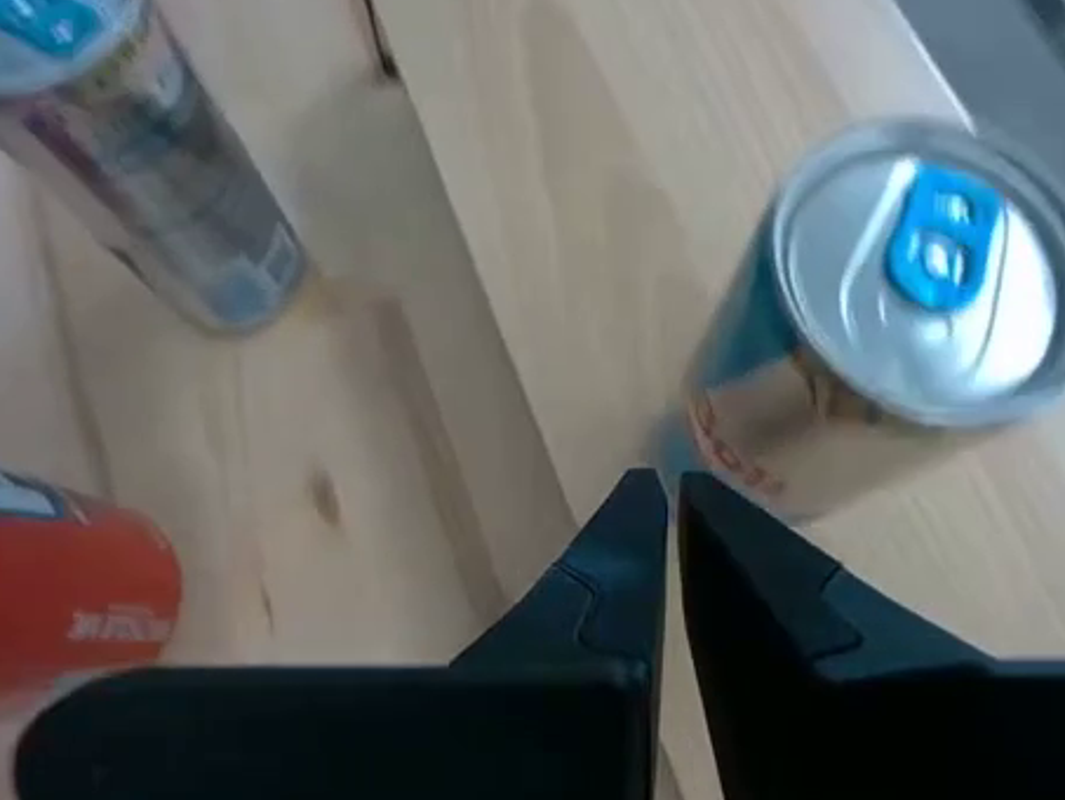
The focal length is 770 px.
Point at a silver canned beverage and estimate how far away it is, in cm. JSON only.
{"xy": [41, 43], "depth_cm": 17.2}
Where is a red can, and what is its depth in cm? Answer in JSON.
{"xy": [19, 572], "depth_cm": 17.5}
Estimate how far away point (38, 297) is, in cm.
29.0
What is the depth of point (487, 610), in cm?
26.4
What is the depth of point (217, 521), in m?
0.267
